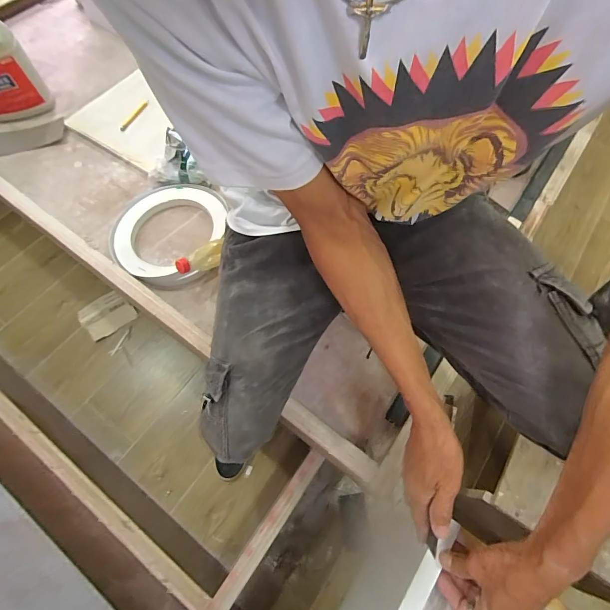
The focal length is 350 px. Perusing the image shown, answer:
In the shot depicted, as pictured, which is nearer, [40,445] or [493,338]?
[493,338]

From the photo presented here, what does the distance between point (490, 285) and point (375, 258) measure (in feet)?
0.423

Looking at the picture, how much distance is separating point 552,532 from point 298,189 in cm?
36.6

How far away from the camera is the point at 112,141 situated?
38.80 inches

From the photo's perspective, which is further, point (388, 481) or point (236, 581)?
point (236, 581)

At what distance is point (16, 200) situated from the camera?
0.863 meters

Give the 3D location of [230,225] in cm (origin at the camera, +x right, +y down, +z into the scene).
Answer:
(-10.0, -10.6, 47.1)

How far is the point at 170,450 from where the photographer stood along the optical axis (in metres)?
0.966

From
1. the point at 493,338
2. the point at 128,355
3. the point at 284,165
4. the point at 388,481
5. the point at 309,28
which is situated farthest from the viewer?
the point at 128,355

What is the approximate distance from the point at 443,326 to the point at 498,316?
5.8cm

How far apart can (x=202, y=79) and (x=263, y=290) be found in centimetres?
26.8

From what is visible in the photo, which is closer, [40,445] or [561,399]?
[561,399]

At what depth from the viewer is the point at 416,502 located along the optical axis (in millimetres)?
403

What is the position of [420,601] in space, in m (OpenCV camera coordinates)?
(0.129, 0.332, 0.394)

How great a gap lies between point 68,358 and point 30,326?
0.175 metres

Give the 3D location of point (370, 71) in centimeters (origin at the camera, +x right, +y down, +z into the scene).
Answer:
(3.7, -13.2, 19.8)

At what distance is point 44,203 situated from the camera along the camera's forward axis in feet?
2.911

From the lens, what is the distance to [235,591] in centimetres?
67.2

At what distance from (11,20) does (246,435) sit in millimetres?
1819

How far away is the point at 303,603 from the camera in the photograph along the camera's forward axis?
810mm

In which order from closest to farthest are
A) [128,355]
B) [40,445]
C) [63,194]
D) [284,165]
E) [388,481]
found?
1. [284,165]
2. [388,481]
3. [40,445]
4. [63,194]
5. [128,355]

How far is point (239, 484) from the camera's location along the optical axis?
3.017 feet

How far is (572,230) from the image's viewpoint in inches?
50.09
